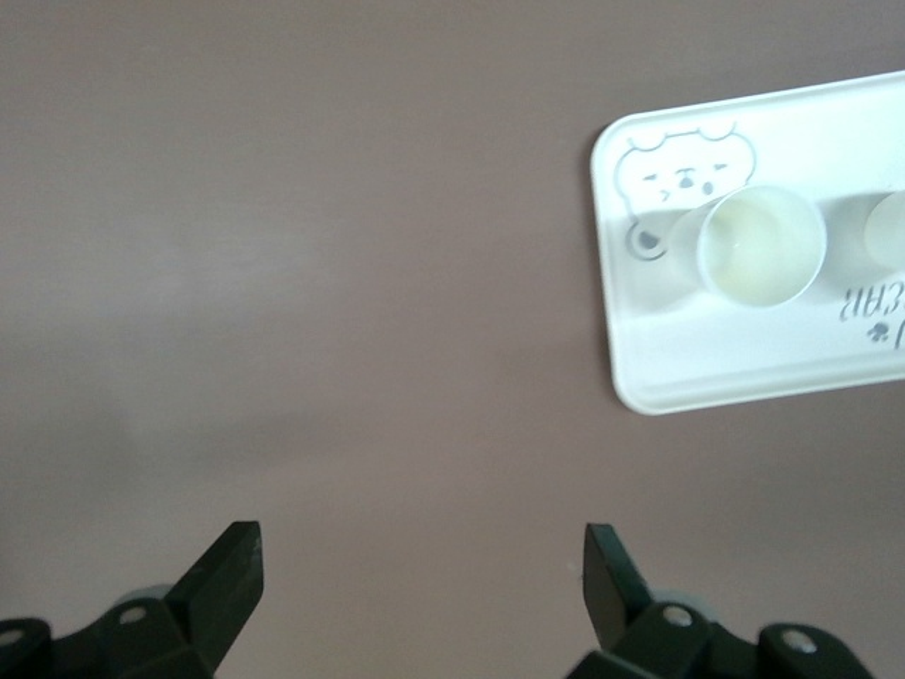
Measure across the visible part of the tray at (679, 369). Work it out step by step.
True size ≈ 22.6 cm
Edges: (740, 97), (783, 395)
Size in the image = √((783 - 740)² + (395 - 97)²) = 301 px
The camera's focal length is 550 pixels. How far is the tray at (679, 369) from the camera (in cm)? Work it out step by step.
Depth = focal length · true size / size in the image = 550 · 22.6 / 301 = 41.3 cm
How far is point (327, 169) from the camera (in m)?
0.404
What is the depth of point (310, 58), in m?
0.390
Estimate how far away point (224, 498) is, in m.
0.450
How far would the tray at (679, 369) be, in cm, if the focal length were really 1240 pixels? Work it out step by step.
Depth = focal length · true size / size in the image = 1240 · 22.6 / 301 = 93.1 cm
